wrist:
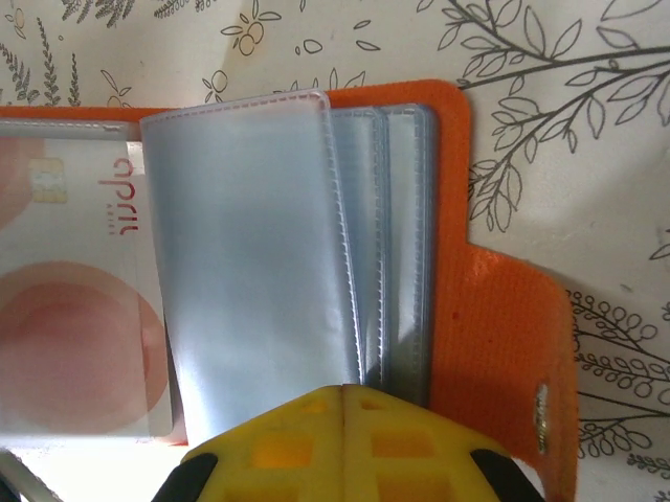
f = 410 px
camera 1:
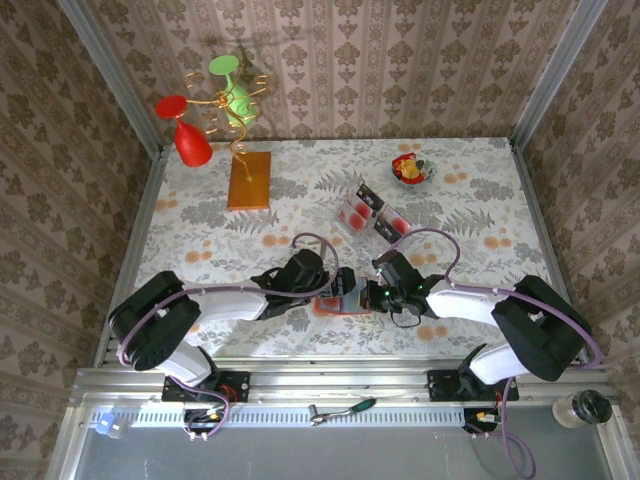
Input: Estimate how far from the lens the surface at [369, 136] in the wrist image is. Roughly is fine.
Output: 8 centimeters
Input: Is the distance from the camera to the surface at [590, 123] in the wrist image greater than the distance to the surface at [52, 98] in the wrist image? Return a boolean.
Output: false
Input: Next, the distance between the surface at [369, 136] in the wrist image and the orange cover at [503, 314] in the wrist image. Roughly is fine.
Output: 4 centimeters
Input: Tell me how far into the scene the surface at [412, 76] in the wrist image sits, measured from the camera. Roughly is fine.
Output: 8 centimeters
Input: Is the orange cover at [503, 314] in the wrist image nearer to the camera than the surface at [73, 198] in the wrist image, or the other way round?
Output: the orange cover at [503, 314] in the wrist image
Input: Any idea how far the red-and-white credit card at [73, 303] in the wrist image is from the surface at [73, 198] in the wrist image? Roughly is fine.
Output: 3 centimeters
